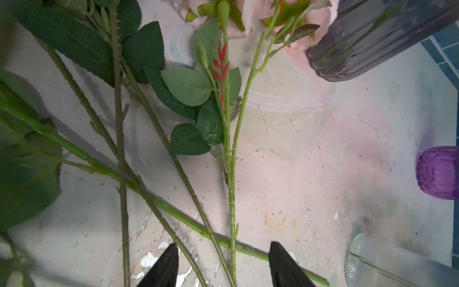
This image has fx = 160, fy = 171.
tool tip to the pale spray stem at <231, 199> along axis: 5.3 cm
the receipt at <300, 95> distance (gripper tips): No receipt visible
